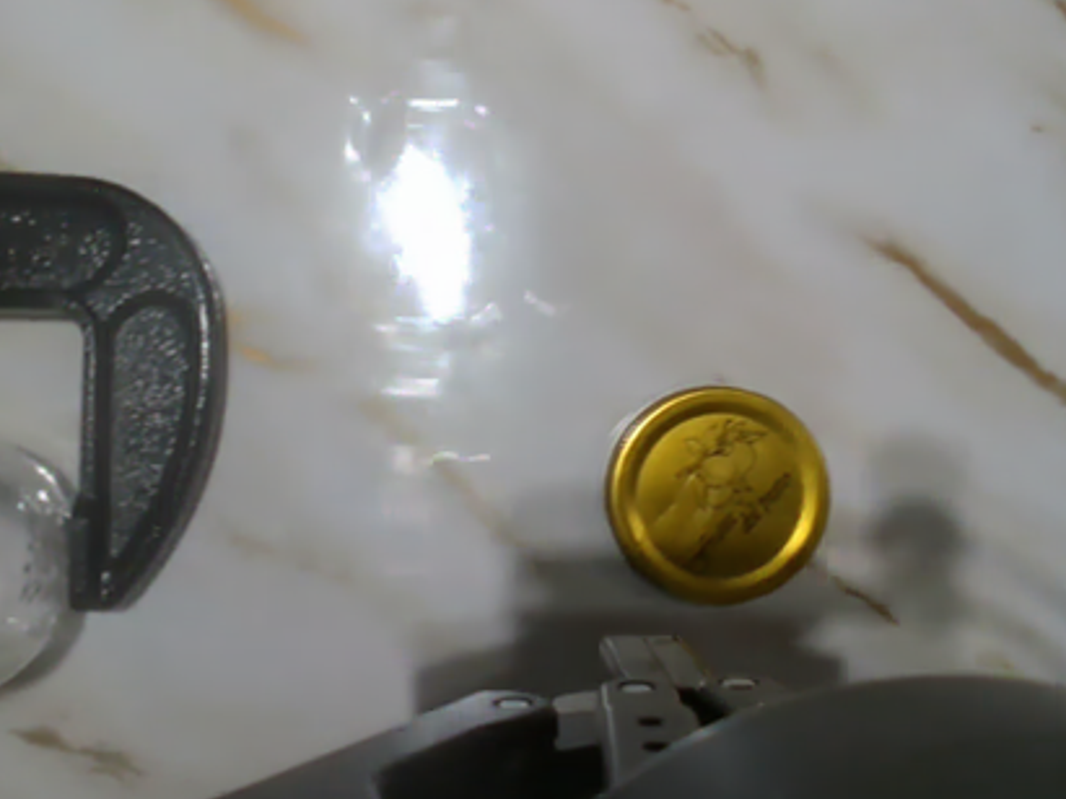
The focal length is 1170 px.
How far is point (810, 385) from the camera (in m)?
0.39
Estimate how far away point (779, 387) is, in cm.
39.0
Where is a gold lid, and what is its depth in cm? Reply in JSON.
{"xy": [719, 483], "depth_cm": 37.6}
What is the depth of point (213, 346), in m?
0.38
